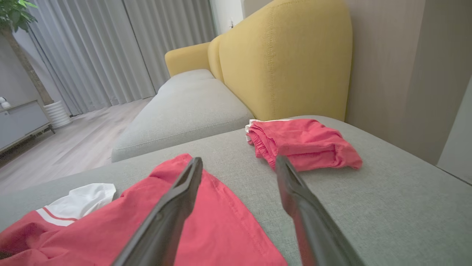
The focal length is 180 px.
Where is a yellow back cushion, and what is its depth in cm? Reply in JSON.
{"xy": [285, 49], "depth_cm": 52.6}
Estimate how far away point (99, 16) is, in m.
2.899
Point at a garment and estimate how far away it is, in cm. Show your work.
Position in the image: (315, 148)
Endpoints: (255, 146), (348, 143)
Size in the image = √((348 − 255)² + (146 − 143)²) = 93 px
Real size ≈ 14.4 cm
Distance from the camera = focal length × real size ÷ size in the image = 180 × 14.4 ÷ 93 = 27.9 cm
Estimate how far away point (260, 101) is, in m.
0.663
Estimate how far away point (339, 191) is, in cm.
24.0
